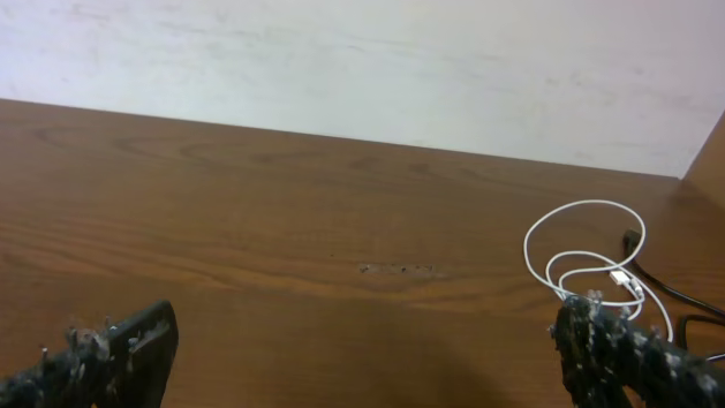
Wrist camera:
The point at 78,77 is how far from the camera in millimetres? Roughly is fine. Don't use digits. Five hundred sixty-six millimetres.
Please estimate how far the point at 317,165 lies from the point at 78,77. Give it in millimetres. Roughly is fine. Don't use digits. Four hundred one millimetres.
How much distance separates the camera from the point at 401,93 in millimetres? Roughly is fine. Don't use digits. Five hundred seventy-seven millimetres.
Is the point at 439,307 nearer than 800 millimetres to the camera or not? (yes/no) Yes.
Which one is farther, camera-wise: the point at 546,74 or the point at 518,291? The point at 546,74.
